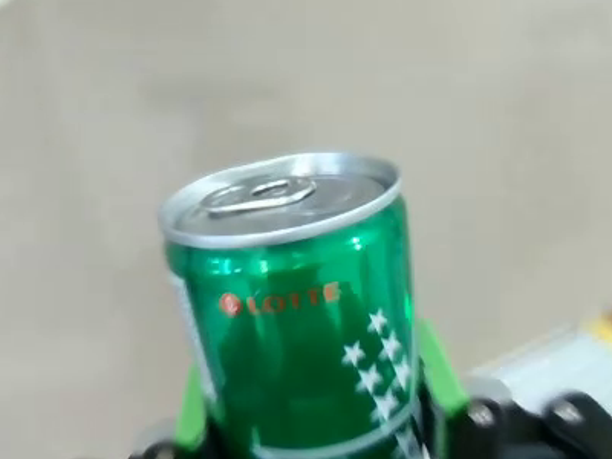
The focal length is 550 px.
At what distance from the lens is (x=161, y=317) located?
12.78 inches

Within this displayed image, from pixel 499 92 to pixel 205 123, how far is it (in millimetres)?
191

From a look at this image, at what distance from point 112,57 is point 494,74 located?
0.240 meters

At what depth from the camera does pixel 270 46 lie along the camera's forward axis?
30.8cm

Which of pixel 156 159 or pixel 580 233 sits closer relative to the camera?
pixel 156 159

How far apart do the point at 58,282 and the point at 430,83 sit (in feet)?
0.850

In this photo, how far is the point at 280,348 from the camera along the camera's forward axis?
0.098 metres

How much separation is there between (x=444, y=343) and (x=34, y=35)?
12.92 inches

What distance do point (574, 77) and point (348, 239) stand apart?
33.5 centimetres

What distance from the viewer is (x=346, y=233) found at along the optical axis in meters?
0.096

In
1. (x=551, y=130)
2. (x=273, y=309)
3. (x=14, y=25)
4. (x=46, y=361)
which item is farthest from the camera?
(x=551, y=130)

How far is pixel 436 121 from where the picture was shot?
0.337 meters

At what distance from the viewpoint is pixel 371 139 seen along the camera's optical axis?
0.331m

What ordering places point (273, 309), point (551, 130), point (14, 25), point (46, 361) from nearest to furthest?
point (273, 309) < point (14, 25) < point (46, 361) < point (551, 130)

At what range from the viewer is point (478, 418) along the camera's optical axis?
3.96 inches

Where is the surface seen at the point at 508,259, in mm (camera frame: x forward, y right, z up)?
(367, 141, -21)

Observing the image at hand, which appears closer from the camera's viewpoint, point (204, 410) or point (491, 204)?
point (204, 410)

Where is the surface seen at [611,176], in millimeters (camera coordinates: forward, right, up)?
(375, 232, 39)

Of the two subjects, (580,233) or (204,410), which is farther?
(580,233)

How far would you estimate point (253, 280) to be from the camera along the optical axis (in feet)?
0.314

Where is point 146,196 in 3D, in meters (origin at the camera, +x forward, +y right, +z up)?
(0.310, -0.093, 0.019)

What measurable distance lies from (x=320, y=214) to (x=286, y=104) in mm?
231

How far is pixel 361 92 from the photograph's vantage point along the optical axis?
32.4 centimetres
